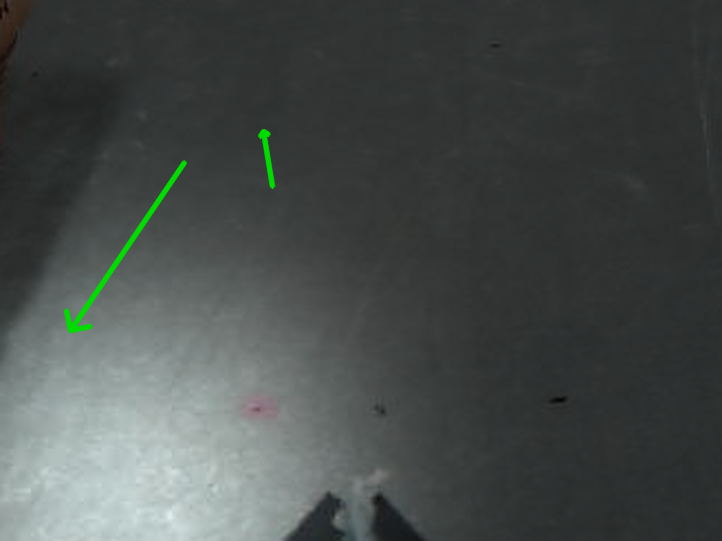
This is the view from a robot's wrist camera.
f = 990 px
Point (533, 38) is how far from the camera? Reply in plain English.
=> That's 47.9 centimeters.
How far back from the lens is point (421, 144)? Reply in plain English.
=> The depth is 40.8 centimeters.
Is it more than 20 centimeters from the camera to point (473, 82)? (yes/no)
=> yes
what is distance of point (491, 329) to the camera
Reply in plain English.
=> It's roughly 31.5 centimeters from the lens.
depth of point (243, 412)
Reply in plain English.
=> I'd say 29.1 centimeters.
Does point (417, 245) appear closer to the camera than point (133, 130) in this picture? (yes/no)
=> yes
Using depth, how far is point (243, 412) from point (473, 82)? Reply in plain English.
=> About 21.9 centimeters, straight-line.
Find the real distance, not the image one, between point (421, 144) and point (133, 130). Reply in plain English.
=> Close to 12.5 centimeters.
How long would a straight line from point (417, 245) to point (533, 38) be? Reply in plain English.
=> That's roughly 17.4 centimeters.
